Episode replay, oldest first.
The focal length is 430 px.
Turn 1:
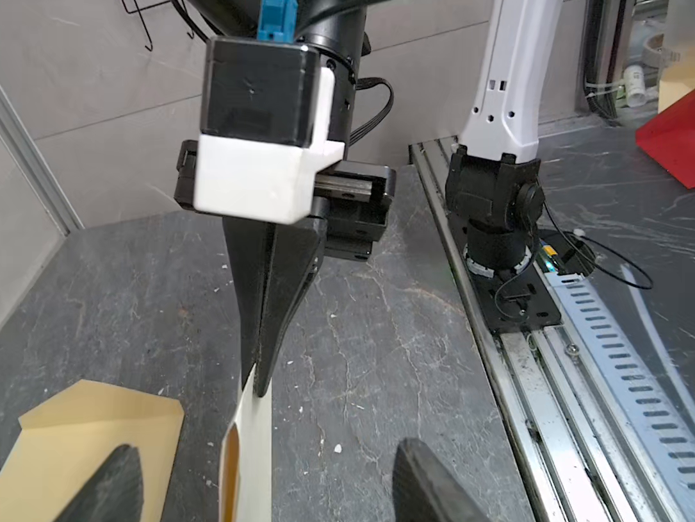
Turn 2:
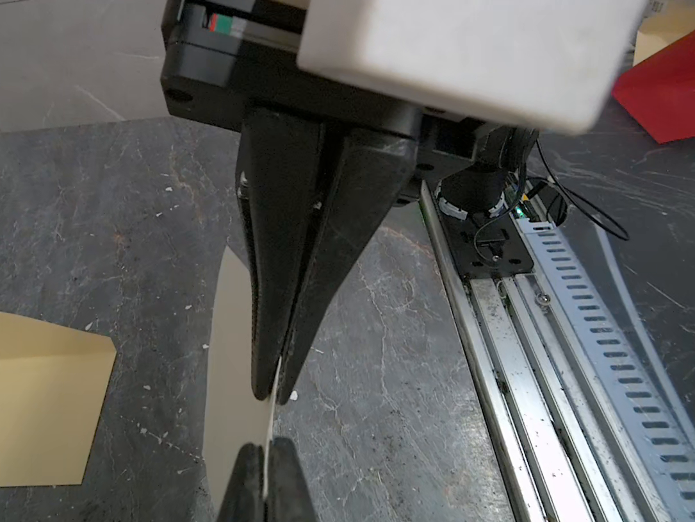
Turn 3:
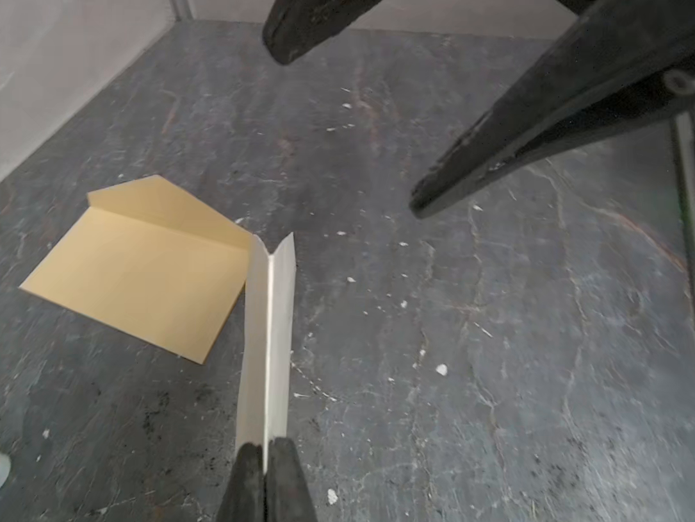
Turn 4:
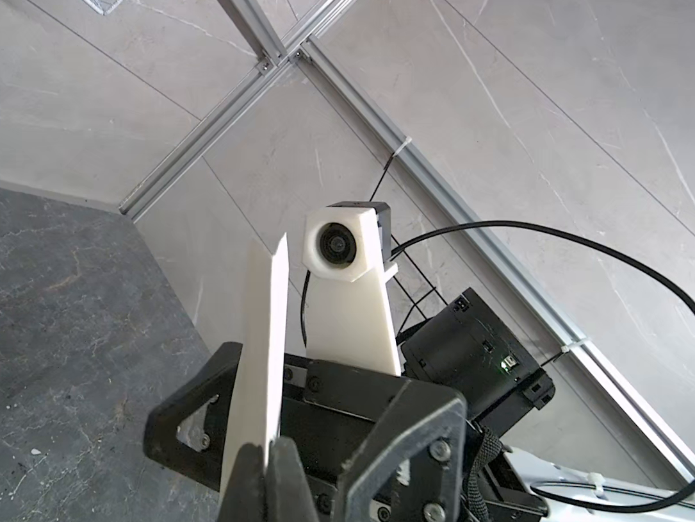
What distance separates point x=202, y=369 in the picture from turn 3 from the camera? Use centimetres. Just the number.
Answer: 33
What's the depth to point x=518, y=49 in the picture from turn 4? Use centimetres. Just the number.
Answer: 74
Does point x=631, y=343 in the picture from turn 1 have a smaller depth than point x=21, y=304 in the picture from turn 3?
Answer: no
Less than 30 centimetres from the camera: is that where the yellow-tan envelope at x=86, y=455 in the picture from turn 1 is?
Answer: no
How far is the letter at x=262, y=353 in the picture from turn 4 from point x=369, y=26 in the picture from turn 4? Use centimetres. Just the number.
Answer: 81
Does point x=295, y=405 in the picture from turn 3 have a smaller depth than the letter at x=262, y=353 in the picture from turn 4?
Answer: no
